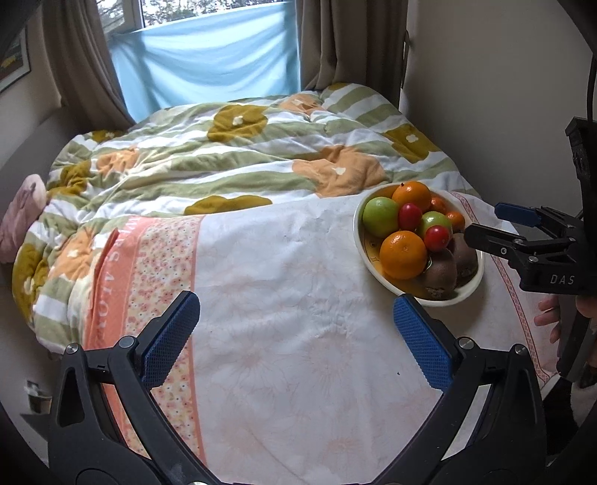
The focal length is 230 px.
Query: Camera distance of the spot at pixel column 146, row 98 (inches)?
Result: About 42.0 inches
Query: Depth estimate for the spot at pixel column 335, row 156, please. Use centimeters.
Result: About 72.9 centimeters
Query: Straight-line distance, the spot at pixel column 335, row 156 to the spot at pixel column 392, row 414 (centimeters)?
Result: About 71.2 centimeters
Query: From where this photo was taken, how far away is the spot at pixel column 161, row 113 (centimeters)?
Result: About 96.6 centimeters
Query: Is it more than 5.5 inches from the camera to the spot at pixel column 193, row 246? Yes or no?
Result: Yes
